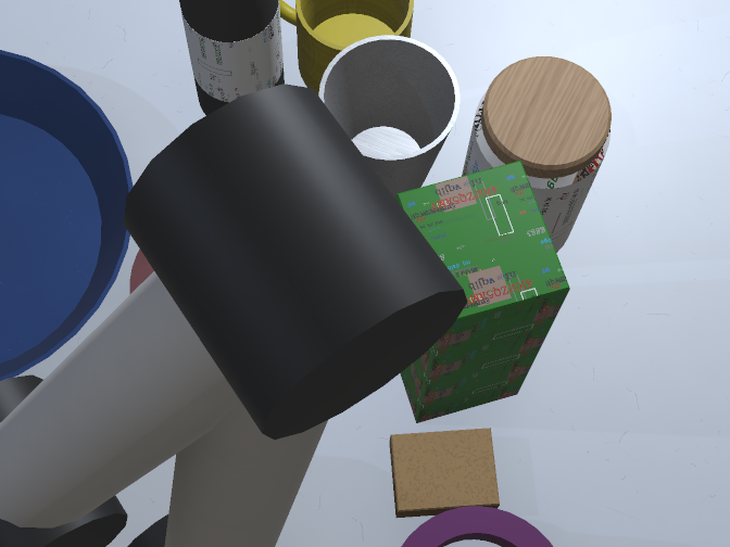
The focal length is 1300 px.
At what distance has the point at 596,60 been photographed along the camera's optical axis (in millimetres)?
908

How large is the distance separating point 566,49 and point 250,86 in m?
0.232

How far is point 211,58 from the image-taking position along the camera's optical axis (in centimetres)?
79.5

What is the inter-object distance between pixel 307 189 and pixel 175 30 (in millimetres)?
643

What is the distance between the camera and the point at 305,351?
284mm

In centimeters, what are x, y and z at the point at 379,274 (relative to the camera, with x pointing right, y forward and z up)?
(0.3, 28.9, 0.0)

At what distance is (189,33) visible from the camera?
0.787m

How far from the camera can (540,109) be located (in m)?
0.726

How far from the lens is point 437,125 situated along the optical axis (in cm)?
83.3

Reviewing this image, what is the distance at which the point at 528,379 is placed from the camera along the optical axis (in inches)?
32.43

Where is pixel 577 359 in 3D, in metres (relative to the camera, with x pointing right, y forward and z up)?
(0.135, 0.829, -0.055)

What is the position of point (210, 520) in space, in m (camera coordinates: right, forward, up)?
(-0.054, 0.451, -0.086)

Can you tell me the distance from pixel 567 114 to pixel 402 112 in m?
0.164

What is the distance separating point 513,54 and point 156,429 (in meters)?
0.601

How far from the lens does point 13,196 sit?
0.855 metres

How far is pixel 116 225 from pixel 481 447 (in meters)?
0.269

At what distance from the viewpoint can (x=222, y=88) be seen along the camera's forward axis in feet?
2.717
